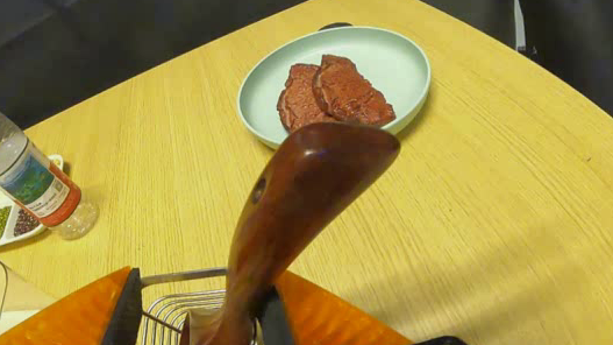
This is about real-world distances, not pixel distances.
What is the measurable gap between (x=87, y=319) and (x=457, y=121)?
0.33 metres

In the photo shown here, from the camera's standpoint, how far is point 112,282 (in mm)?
121

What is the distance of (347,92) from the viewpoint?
356 millimetres

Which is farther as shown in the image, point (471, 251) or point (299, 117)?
point (299, 117)

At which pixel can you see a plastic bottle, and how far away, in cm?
[11,159], 25.2 cm

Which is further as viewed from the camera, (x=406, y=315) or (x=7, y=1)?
(x=7, y=1)

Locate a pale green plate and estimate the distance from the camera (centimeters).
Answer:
(396, 58), 38.0 centimeters

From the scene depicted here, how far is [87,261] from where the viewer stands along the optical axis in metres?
0.32

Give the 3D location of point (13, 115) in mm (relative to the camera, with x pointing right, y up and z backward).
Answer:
(-631, 121, -630)

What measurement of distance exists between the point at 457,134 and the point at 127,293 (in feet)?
0.96

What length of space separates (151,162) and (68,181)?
0.331 ft

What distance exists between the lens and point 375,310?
0.776 feet

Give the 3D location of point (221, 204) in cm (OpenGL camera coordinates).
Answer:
(-7.5, -3.4, -33.5)

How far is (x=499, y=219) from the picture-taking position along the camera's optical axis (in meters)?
0.25

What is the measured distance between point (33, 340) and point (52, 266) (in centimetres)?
30.8

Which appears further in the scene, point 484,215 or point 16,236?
point 16,236

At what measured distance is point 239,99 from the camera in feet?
1.25

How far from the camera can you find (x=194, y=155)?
0.39m

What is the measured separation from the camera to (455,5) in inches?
26.83

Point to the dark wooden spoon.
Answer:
(279, 211)
